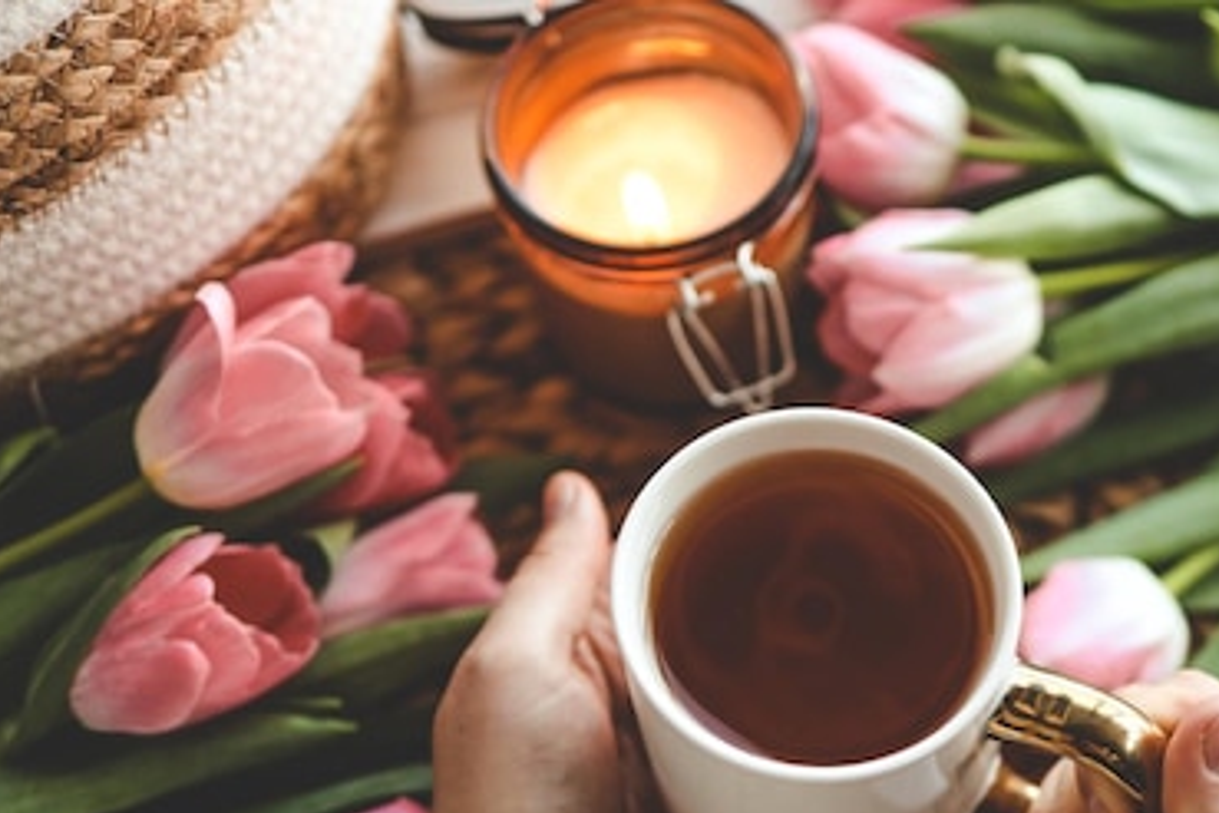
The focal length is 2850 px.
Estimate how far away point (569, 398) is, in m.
0.749
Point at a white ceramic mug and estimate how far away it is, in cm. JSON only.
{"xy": [896, 784], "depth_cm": 56.9}
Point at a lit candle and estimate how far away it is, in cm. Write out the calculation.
Position in the image: (655, 160)
Endpoints: (523, 186), (787, 133)
Size in the image = sqrt((787 - 523)^2 + (186 - 133)^2) = 269 px
Real size: about 6.7 cm
Distance from the camera = focal length * real size / size in the image = 2850 * 6.7 / 269 = 71.0 cm
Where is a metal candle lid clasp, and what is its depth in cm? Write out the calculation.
Position in the image: (715, 351)
Endpoints: (721, 266), (748, 411)
Size in the image = sqrt((748 - 721)^2 + (411 - 266)^2) = 147 px
Real size: about 3.7 cm
Distance from the camera = focal length * real size / size in the image = 2850 * 3.7 / 147 = 71.7 cm
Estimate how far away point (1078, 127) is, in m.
0.720
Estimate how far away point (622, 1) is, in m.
0.700
